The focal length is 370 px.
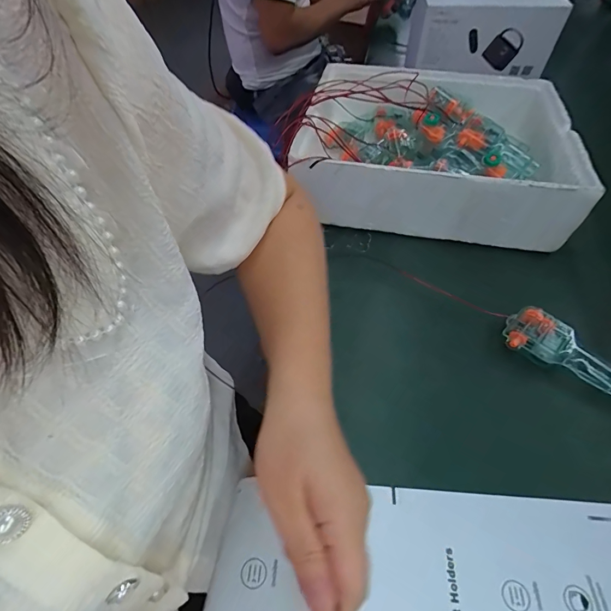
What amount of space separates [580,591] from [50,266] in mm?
414

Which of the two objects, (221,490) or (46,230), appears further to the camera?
(221,490)

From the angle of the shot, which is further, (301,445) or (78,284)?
(301,445)

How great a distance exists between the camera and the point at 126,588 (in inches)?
8.04

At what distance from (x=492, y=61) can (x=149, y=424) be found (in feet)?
2.63

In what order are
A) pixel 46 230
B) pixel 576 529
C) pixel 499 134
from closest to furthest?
pixel 46 230 → pixel 576 529 → pixel 499 134

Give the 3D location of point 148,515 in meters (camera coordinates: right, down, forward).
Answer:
(-0.091, 0.122, 0.217)

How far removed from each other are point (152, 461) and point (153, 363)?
0.06 metres

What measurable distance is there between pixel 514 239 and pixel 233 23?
3.244ft

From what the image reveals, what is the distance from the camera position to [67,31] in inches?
6.80

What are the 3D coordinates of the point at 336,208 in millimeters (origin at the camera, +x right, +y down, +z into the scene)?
(43, -135, 522)

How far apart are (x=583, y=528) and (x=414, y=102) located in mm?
551

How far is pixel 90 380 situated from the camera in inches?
7.58

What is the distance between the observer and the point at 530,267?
1.740 ft

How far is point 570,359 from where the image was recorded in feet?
1.28

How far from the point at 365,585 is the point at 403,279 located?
0.34 metres

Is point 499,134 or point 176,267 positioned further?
point 499,134

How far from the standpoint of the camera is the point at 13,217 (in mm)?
148

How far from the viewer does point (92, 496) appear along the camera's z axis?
0.19 m

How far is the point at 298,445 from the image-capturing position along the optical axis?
22.3 cm

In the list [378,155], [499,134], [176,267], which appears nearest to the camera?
[176,267]

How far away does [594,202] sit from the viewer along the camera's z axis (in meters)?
0.44

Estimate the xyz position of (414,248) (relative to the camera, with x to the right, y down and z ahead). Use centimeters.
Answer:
(15.6, -8.2, 54.0)
